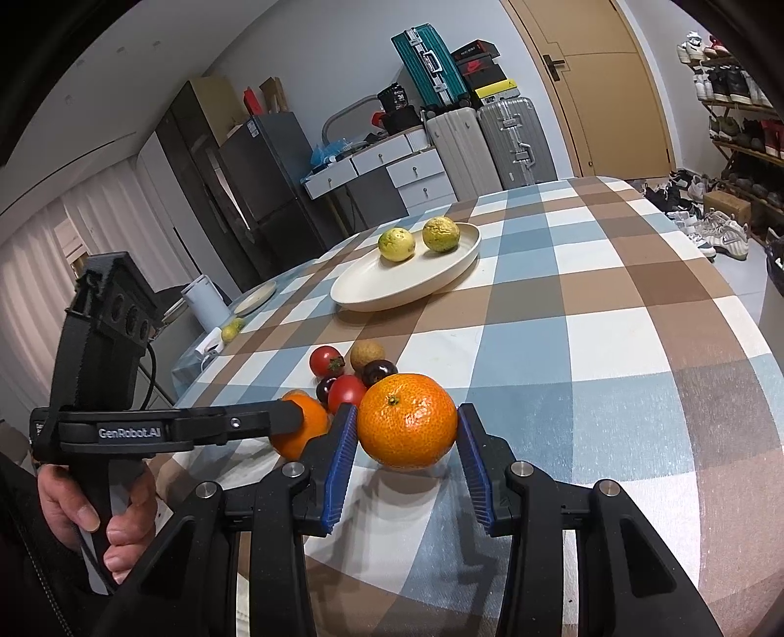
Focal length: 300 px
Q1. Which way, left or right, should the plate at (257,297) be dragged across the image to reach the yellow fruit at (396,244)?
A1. right

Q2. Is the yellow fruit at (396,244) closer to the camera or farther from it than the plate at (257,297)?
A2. closer

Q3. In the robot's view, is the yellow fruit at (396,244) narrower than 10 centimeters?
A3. Yes.

